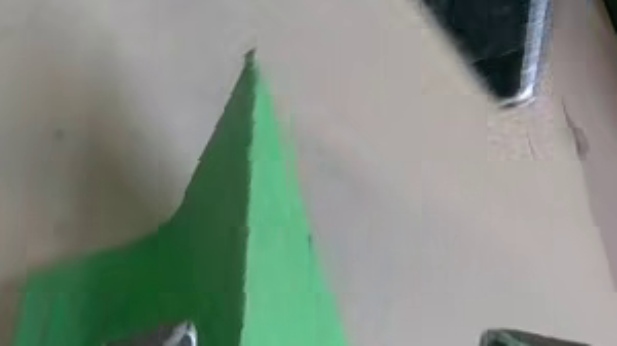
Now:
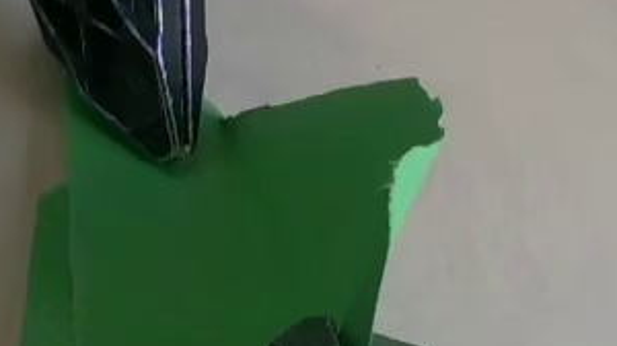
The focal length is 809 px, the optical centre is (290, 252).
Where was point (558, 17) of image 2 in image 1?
[475, 121]
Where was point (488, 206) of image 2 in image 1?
[366, 278]
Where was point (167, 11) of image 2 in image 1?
moved
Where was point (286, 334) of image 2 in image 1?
on the gripper
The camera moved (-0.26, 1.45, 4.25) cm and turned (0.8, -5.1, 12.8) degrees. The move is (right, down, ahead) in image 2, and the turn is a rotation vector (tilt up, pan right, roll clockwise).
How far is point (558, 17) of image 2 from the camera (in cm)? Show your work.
Same point in image 1: (475, 121)
Lens distortion: small
With the camera's turn undone = (475, 121) rotated by (-0.8, 5.1, -12.8) degrees = (518, 83)
Parallax in y = 83 − 17 = 66 px
Pixels from centre = 83 − 252 = -169 px
Depth = (focal length × move down − pixels from centre × move ahead) / parallax = (809 × 1.45 − (-169) × 4.25) / 66 = (1173.05 − (-718.25)) / 66 = 1891.3 / 66 = 28.7 cm
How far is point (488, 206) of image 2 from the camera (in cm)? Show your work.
Same point in image 1: (366, 278)
Lens distortion: small
With the camera's turn undone = (366, 278) rotated by (-0.8, 5.1, -12.8) degrees = (444, 264)
Parallax in y = 264 − 206 = 58 px
Pixels from centre = 264 − 252 = 12 px
Depth = (focal length × move down − pixels from centre × move ahead) / parallax = (809 × 1.45 − 12 × 4.25) / 58 = (1173.05 − 51) / 58 = 1122.05 / 58 = 19.3 cm
